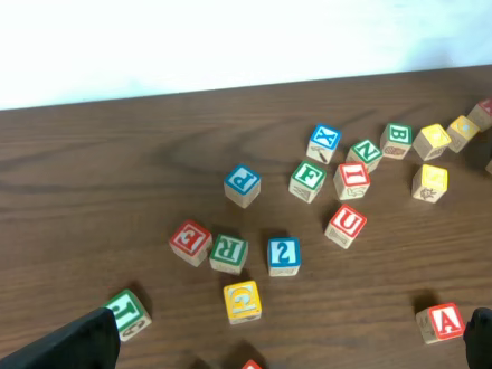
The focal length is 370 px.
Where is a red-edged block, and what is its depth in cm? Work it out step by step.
Position in the image: (190, 242)
Edge pixels: (176, 230), (207, 253)
Apparent size = √((207 − 176)² + (253 − 230)²) = 39 px
Actual size ≈ 3.7 cm
Distance from the camera = focal length × actual size ÷ apparent size = 370 × 3.7 ÷ 39 = 35.1 cm
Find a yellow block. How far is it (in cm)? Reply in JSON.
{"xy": [434, 174], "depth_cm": 41.6}
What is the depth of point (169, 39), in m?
0.412
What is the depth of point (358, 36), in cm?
46.8
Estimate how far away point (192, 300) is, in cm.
35.4
